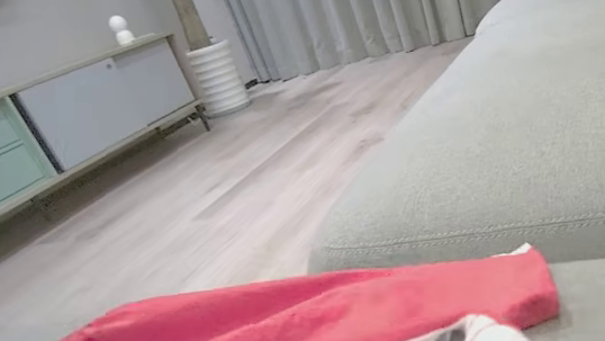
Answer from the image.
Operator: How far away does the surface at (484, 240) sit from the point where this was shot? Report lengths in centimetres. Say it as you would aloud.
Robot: Forty-nine centimetres.
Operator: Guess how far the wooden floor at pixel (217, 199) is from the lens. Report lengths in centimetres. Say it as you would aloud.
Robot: Two hundred eleven centimetres.
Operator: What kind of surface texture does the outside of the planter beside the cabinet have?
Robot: Horizontal ribs
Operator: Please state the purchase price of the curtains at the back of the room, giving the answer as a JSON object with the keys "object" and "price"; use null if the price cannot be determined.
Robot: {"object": "curtains", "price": null}
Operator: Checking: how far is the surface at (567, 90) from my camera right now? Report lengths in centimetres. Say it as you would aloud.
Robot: Sixty-seven centimetres.
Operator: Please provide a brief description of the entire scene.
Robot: The photograph shows a tilted view of an indoor room with a pale wood-look floor, a low cabinet on the left and grey curtains at the back. A ribbed white planter stands beside the cabinet, and a large piece of light grey upholstered furniture occupies the right side. A pinkish-red cloth lies in the foreground.
